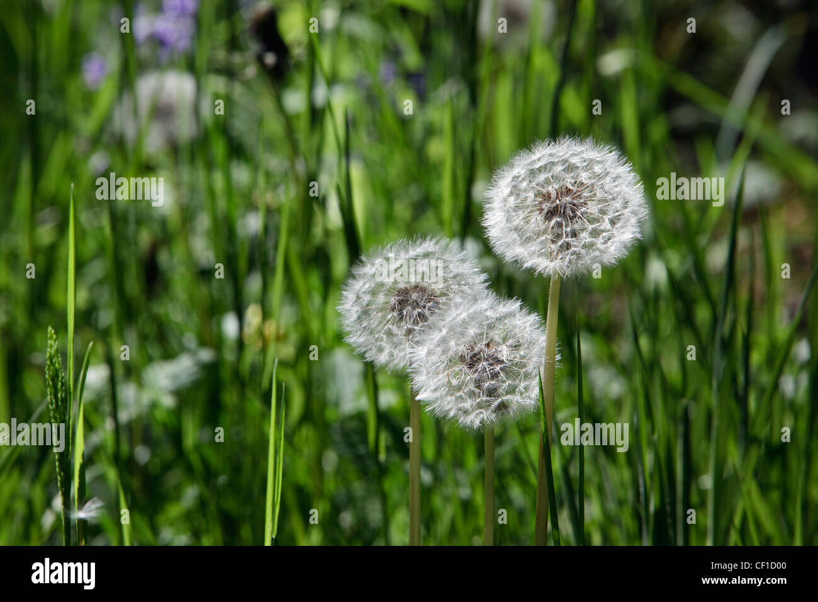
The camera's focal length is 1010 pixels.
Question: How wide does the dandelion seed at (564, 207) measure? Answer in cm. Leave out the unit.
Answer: 4.9

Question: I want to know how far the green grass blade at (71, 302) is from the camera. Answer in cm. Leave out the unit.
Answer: 29.6

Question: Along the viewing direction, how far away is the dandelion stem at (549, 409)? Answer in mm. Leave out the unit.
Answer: 282

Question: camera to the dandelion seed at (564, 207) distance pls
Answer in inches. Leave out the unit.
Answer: 12.1

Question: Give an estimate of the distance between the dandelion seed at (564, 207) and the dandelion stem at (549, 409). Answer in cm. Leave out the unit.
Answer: 6.4

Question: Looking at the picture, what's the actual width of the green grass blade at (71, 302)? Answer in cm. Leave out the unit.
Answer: 0.3

